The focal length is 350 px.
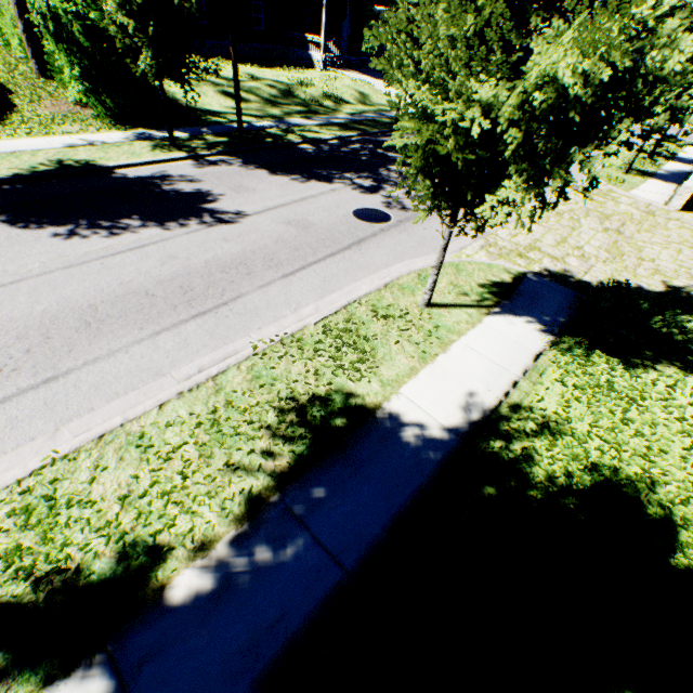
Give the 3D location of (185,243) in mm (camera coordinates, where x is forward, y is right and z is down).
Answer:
(7652, -3551, -2284)

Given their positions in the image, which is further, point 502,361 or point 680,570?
point 502,361

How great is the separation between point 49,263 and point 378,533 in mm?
7512

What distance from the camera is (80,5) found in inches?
535

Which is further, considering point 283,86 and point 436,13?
point 283,86

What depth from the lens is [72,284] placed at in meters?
6.19

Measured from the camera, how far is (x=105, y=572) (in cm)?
316

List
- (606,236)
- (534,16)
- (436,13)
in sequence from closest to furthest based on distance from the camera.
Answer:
(534,16) < (436,13) < (606,236)

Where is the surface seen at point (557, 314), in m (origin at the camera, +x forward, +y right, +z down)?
(7.10, 4.32, -0.65)

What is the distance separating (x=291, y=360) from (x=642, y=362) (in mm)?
6174

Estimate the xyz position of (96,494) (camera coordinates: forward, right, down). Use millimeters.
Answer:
(3625, -2611, 1546)

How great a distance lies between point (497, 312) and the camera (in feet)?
22.7

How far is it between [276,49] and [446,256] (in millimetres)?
32385

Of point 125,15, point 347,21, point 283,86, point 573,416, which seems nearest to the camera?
point 573,416

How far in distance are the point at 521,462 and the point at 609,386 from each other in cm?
251

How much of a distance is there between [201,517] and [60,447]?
190 centimetres

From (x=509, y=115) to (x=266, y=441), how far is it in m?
4.51

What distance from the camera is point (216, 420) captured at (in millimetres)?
4375

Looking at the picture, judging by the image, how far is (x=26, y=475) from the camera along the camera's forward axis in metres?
3.68

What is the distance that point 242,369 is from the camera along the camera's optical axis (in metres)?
5.07

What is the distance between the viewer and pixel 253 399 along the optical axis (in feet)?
15.3

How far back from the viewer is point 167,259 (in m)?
7.11

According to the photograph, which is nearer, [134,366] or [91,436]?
[91,436]
